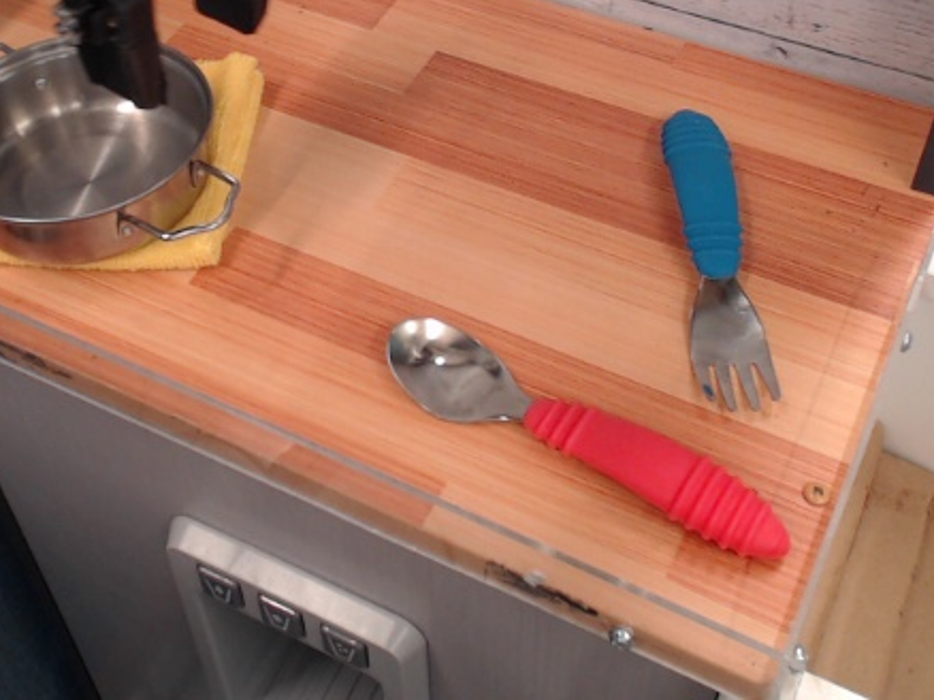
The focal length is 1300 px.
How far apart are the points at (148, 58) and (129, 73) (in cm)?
0.8
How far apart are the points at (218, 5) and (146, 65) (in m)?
0.06
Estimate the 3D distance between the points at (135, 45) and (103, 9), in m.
0.01
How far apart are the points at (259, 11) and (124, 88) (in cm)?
6.1
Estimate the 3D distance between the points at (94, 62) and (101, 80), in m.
0.008
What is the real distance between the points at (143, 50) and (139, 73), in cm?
0.9
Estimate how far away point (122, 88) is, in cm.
43.5
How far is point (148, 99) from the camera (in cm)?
43.0
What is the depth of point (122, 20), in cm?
39.8
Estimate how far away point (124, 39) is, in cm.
40.4
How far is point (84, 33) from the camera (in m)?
0.40
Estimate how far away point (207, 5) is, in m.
0.48
